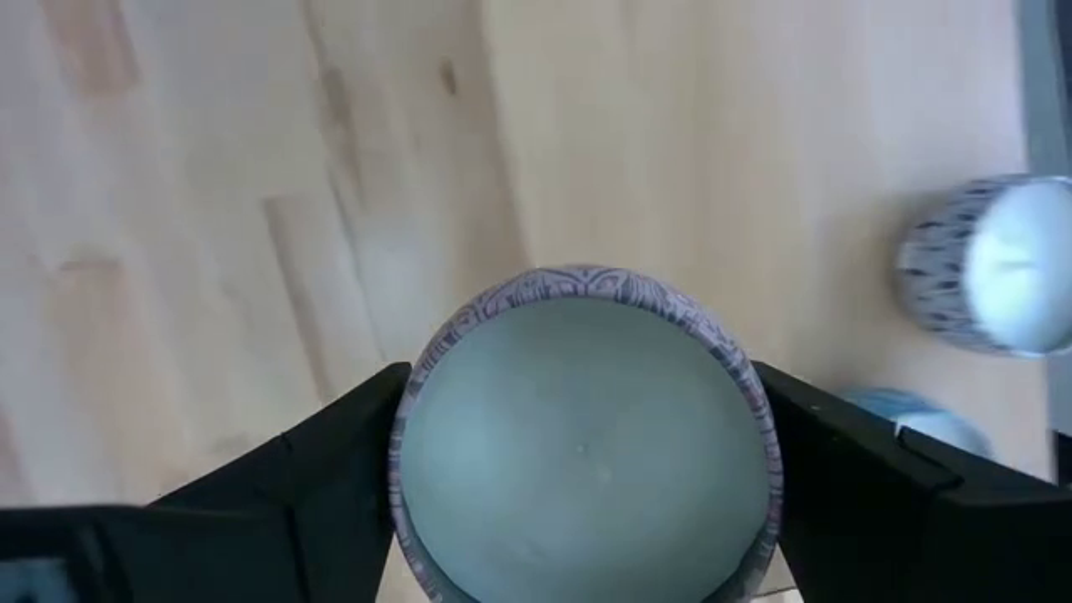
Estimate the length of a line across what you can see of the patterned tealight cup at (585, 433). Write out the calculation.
Real size ≈ 5.5 cm
Edge pixels: (392, 435), (774, 432)
Size in pixels = sqrt((774 - 392)^2 + (435 - 432)^2) = 382 px
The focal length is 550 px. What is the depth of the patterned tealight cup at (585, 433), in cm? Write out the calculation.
Depth = focal length * real size / size in pixels = 550 * 5.5 / 382 = 7.9 cm
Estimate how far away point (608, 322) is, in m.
0.08
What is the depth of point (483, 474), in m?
0.08
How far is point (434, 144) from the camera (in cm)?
33.2
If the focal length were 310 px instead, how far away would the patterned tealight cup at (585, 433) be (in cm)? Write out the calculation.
Depth = focal length * real size / size in pixels = 310 * 5.5 / 382 = 4.5 cm
